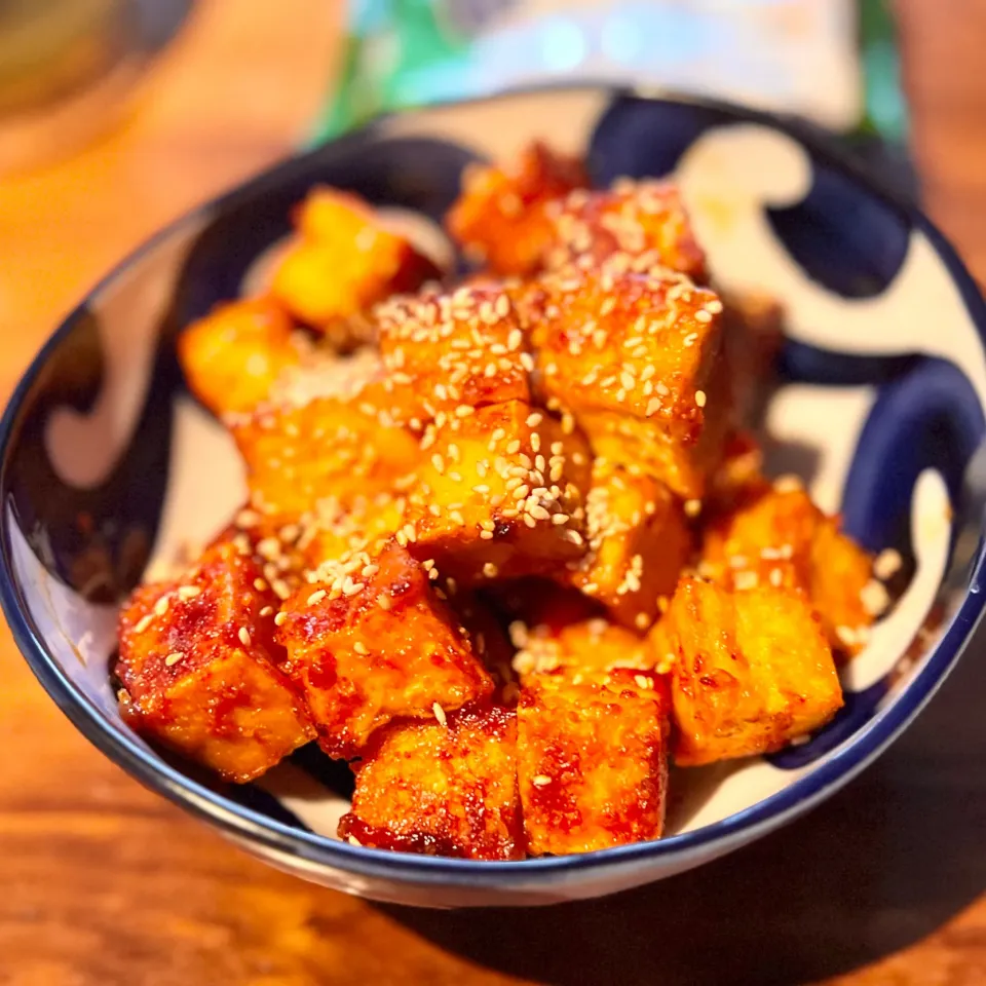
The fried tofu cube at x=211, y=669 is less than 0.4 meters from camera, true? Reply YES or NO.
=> YES
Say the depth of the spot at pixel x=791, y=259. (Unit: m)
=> Somewhere near 0.283 meters.
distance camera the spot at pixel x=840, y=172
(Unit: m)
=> It's about 0.270 meters away.
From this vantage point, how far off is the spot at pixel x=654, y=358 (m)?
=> About 0.229 meters.
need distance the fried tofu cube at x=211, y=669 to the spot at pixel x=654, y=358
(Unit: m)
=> Just about 0.078 meters.
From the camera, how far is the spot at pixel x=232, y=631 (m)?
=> I'd say 0.225 meters.
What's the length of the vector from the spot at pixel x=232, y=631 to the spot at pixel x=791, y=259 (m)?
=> About 0.125 meters apart.
